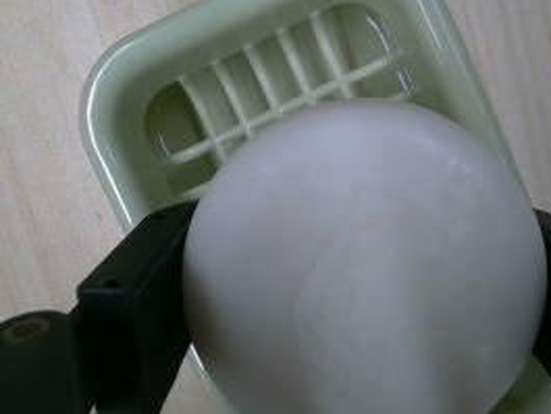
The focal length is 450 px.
[request] Looking at this photo, what's the depth of the point at (177, 321)?
[reply] approx. 7.9 centimetres
[request] Tell me the distance from the viewpoint to the pale green soap dish seen at (117, 82).
[reply] approx. 9.9 centimetres
[request] Quick one: the point at (371, 169) nearer the lens than the point at (466, 65)?
[reply] yes
[request] For the log: distance between the point at (177, 321) and the pale green soap dish seen at (117, 82)?
[reply] approx. 5.4 centimetres
